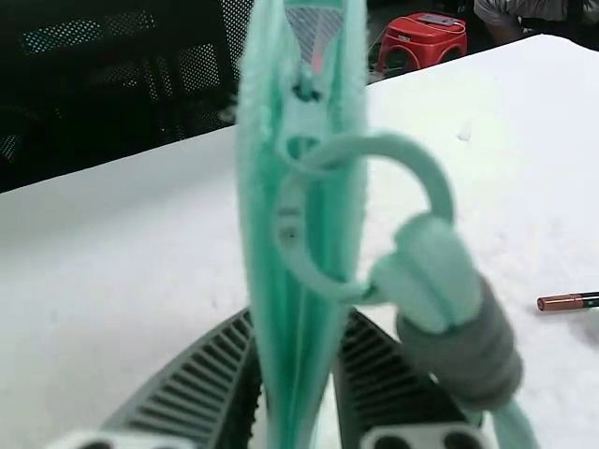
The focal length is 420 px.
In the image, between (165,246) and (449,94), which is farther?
(449,94)

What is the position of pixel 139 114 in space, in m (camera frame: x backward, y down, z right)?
(-0.733, -0.193, -0.278)

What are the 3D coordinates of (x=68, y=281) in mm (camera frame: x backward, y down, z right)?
(-324, 42, -177)

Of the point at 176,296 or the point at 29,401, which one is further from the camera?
the point at 176,296

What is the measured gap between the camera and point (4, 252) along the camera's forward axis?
0.35m

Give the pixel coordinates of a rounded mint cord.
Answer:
(412, 271)

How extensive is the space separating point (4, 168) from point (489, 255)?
593 millimetres

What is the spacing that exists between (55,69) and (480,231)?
2.088ft

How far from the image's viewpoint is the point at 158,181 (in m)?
0.41

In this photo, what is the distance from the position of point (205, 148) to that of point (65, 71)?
1.145 feet

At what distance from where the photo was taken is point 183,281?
12.41 inches

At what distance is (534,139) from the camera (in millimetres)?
421

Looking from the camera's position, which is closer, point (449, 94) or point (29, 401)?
point (29, 401)

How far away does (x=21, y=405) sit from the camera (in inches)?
9.86

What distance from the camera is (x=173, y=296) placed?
304 millimetres

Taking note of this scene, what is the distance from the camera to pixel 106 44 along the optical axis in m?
0.65

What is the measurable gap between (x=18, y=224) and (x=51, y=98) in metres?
0.37

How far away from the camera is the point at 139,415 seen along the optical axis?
87mm
